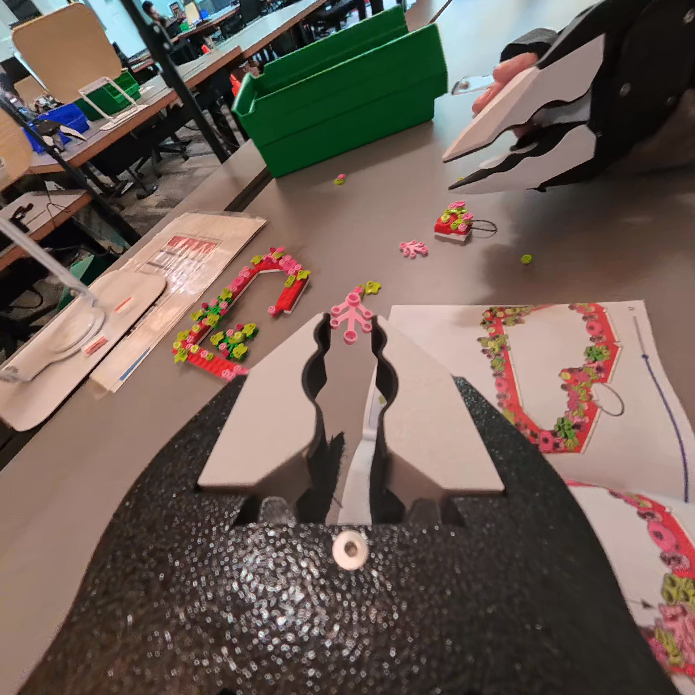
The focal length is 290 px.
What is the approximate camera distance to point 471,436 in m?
0.075

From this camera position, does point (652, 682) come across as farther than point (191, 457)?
No

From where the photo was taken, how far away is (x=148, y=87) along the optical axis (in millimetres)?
1736

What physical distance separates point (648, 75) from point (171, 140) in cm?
520.1

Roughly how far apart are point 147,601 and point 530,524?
0.067 metres

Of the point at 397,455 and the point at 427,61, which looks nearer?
the point at 397,455

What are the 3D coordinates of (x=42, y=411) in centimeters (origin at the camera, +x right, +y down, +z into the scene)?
(-32.5, 6.8, 31.1)

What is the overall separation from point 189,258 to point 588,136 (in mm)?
443

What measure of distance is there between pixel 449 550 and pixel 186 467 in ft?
0.188

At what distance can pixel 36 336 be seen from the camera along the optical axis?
0.411 meters

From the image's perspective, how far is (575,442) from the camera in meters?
0.160

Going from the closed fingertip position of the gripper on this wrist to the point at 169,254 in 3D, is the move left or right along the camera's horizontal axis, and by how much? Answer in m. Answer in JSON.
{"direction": "left", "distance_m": 0.267}

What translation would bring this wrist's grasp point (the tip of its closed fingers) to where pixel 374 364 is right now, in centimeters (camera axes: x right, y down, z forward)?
(2.1, 2.9, 8.1)

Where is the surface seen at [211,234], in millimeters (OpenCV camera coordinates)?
(-202, -168, 433)

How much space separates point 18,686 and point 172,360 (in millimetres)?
232

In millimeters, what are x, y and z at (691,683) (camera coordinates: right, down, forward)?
(118, 115, 100)

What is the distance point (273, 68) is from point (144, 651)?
722 millimetres

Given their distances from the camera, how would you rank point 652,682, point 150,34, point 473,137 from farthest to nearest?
1. point 150,34
2. point 473,137
3. point 652,682

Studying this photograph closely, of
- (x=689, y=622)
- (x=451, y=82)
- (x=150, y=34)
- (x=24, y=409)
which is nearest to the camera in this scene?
(x=689, y=622)

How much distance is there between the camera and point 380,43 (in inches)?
19.63

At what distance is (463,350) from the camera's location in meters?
0.213

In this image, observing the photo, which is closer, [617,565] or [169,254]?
[617,565]

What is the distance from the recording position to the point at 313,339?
0.113 m

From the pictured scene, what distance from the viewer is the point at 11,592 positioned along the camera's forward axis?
0.212 meters

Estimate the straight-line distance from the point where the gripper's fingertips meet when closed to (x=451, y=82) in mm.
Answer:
666

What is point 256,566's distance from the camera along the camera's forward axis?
0.156 ft

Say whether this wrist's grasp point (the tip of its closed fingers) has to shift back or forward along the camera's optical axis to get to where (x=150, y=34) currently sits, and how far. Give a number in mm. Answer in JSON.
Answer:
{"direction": "forward", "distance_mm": 304}
